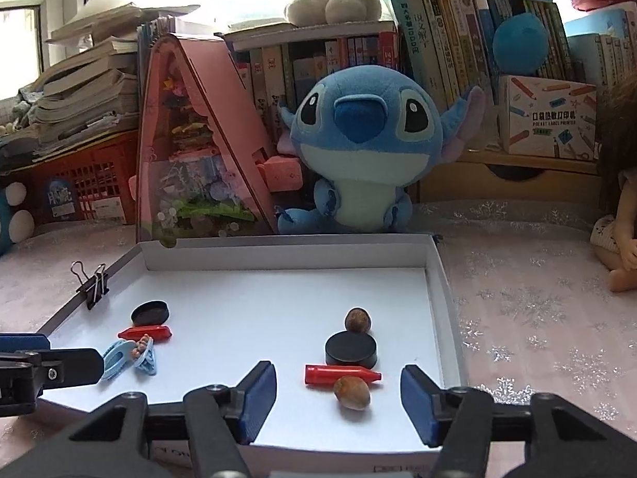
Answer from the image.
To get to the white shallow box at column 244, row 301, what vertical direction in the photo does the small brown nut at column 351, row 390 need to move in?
up
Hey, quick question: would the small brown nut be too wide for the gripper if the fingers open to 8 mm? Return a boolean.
true
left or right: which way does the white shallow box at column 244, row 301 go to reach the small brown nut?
right
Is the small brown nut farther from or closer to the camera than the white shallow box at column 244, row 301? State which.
closer
